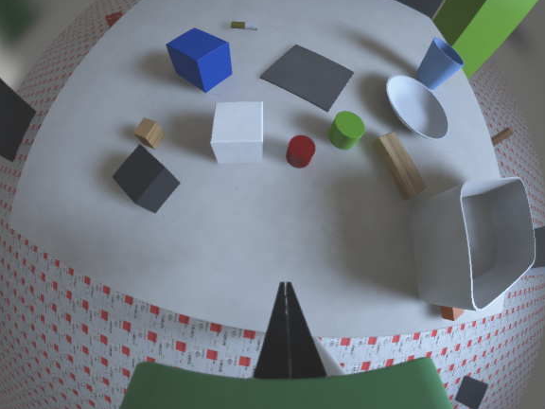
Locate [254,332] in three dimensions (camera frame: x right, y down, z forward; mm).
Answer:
(-89, 667, 996)

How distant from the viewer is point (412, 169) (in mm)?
233

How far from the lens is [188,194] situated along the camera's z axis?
0.228m

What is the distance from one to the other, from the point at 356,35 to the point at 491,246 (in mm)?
476

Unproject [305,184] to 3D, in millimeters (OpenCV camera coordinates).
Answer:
(36, -23, 239)

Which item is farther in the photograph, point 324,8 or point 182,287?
point 324,8

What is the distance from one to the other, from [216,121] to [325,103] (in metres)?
0.155

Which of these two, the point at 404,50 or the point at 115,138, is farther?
the point at 404,50

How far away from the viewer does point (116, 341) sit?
2.947ft

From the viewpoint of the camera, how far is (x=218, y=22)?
1.025ft

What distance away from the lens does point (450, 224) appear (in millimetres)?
166

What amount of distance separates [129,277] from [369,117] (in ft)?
1.215

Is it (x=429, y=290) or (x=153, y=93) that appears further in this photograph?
(x=153, y=93)

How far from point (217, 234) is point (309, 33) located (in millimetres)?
383

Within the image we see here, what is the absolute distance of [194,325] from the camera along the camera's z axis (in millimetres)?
981

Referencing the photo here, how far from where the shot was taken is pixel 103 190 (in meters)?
0.221

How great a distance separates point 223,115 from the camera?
199 mm

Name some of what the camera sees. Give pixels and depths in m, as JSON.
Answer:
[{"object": "bin", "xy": [485, 238], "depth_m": 0.237}, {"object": "cube", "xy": [237, 132], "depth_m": 0.195}, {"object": "block", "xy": [146, 180], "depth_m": 0.182}, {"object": "cylinder", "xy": [345, 130], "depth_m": 0.226}]
